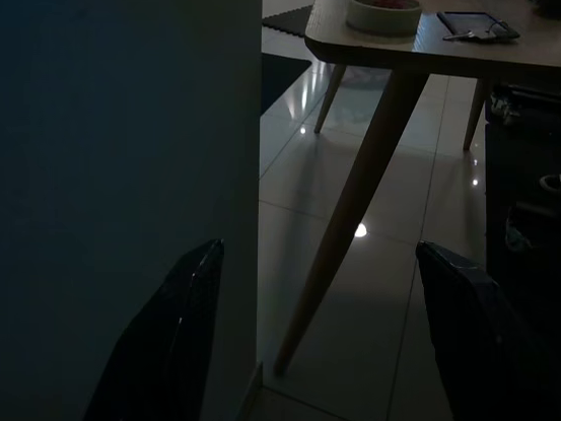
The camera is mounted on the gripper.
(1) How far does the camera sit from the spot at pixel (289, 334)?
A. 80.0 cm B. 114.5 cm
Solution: A.
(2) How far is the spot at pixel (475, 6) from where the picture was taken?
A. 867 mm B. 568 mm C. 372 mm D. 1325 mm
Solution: B.
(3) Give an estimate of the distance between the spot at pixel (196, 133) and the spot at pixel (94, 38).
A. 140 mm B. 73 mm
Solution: A.
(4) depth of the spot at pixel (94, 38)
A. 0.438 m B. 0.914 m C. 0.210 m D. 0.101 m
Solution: C.
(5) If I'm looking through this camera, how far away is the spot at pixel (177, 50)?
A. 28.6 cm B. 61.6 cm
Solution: A.
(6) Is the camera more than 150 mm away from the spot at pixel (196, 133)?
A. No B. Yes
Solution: B.
